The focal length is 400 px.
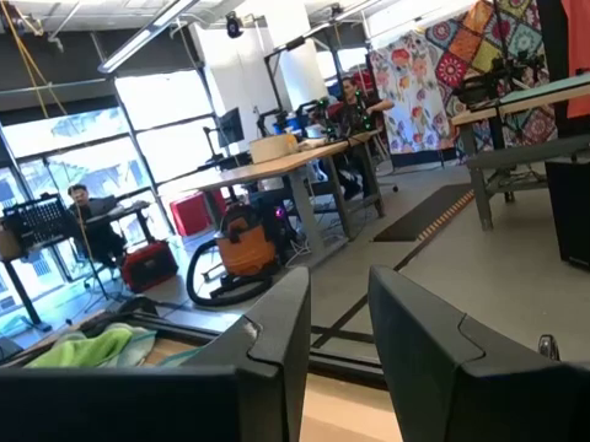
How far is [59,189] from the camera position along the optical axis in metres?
4.711

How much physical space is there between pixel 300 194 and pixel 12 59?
379.9 cm

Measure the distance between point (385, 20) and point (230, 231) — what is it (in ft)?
12.659

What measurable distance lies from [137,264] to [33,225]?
107.6 centimetres

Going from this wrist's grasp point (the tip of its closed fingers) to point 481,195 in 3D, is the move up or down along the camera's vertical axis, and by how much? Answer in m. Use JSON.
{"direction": "up", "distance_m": 0.199}

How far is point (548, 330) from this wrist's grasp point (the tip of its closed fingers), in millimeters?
1936

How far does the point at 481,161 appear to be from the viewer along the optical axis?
253.4cm

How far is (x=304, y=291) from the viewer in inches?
3.45

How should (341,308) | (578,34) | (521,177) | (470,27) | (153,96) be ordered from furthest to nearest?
(153,96), (470,27), (578,34), (521,177), (341,308)

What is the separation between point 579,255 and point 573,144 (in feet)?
1.986

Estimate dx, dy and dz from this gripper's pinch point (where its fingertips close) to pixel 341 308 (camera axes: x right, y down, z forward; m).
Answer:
(0.272, 0.525, 2.363)

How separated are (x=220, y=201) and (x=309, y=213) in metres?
1.012

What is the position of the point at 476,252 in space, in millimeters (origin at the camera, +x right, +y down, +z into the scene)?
(1200, 207, 2596)

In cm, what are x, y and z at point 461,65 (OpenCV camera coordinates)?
(202.5, -188.9, 476.2)

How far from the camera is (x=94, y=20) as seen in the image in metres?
4.721

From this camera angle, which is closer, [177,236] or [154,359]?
[154,359]

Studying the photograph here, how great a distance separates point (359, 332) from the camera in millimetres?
2143

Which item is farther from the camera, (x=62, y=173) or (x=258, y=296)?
(x=62, y=173)

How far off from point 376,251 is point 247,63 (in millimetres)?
3509

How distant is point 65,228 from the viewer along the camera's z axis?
4235 millimetres

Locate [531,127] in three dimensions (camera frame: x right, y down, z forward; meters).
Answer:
(2.139, -0.850, 3.512)

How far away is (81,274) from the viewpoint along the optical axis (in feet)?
14.968

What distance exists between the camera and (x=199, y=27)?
5.200 meters

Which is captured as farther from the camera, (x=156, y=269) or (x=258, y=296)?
(x=156, y=269)

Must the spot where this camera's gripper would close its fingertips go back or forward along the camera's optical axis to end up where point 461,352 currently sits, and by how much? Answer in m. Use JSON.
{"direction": "back", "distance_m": 0.047}

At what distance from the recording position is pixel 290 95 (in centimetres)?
503.1

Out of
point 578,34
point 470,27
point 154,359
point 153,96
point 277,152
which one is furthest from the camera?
point 153,96
